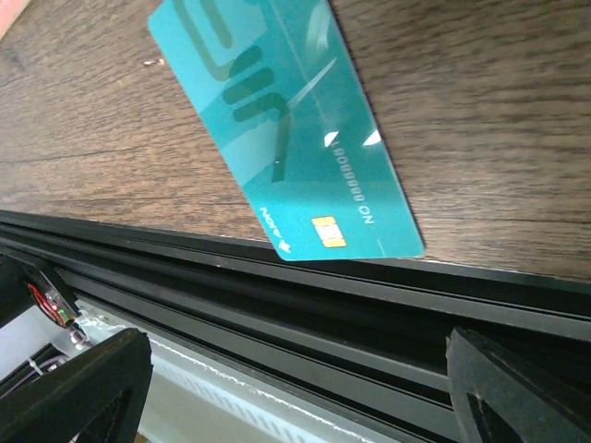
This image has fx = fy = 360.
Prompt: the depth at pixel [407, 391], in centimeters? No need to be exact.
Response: Roughly 13 centimeters from the viewpoint.

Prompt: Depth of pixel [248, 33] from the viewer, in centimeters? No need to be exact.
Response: Maybe 9 centimeters.

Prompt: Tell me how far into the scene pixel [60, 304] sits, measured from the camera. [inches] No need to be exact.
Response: Depth: 14 inches.

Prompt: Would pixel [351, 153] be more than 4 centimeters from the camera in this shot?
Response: Yep.

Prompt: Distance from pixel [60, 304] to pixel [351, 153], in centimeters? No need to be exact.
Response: approx 38 centimeters

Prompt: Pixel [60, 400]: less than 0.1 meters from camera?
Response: Yep.

